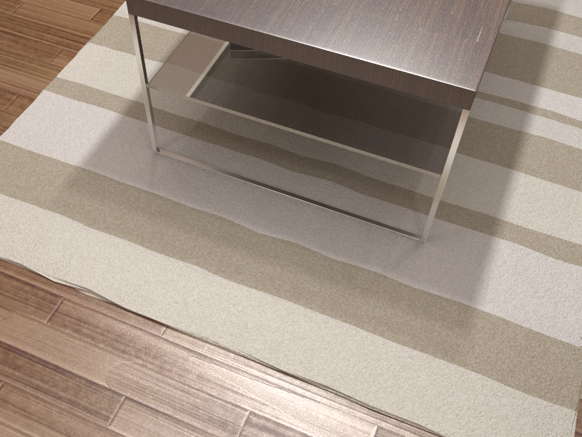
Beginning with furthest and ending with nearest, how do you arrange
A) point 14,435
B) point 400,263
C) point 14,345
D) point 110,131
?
point 110,131
point 400,263
point 14,345
point 14,435

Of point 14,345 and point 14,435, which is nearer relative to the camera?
point 14,435

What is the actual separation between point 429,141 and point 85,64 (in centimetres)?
123

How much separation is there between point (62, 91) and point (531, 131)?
4.98 ft

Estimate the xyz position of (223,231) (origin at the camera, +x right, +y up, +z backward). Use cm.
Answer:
(-19, -4, -190)

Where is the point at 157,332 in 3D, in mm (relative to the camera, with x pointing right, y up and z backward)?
(-339, -288, -1706)

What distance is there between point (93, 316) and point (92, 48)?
1.08 meters

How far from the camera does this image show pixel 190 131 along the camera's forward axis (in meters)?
2.13

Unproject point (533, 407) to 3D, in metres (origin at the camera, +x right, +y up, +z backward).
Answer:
(0.57, -0.45, -1.63)

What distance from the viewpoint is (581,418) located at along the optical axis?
162cm

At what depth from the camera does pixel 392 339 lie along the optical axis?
67.3 inches

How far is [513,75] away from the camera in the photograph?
2.35 metres

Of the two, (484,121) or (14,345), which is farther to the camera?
(484,121)

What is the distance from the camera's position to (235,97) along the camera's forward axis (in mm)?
1849

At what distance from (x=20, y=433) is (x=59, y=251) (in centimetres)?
50

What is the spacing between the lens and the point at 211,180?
2.02m

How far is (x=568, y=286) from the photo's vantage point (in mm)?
1839

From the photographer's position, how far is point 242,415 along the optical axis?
1.58 meters

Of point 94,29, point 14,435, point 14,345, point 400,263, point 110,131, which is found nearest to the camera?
point 14,435

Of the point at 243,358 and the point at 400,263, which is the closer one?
the point at 243,358

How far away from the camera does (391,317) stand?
1747 mm

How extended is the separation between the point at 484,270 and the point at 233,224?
696mm
